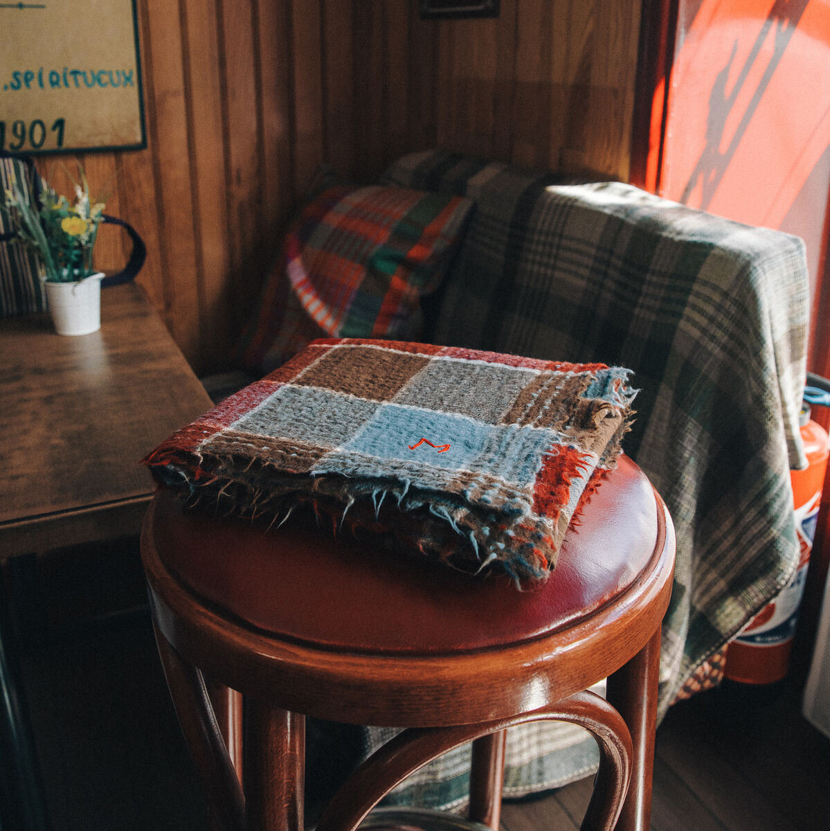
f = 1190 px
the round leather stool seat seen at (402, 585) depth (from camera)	3 ft
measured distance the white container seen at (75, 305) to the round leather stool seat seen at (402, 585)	3 ft
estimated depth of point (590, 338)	5 ft
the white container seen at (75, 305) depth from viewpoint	5 ft
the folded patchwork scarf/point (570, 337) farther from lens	point (570, 337)
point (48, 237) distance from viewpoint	5 ft
